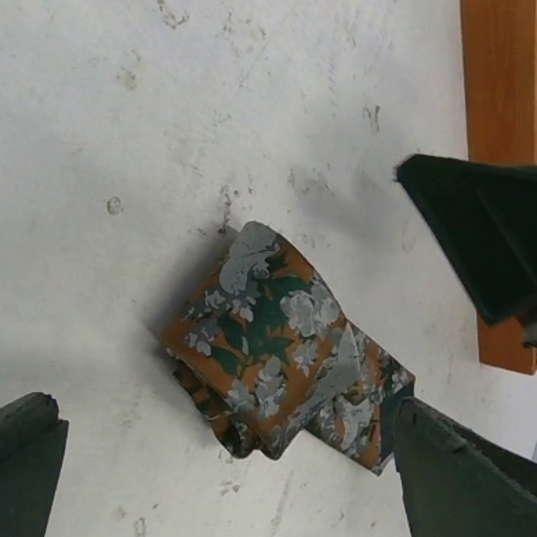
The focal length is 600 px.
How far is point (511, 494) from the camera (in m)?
0.084
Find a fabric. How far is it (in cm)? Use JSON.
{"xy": [283, 372], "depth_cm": 23.5}
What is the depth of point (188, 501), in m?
0.295
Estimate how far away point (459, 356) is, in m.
0.519
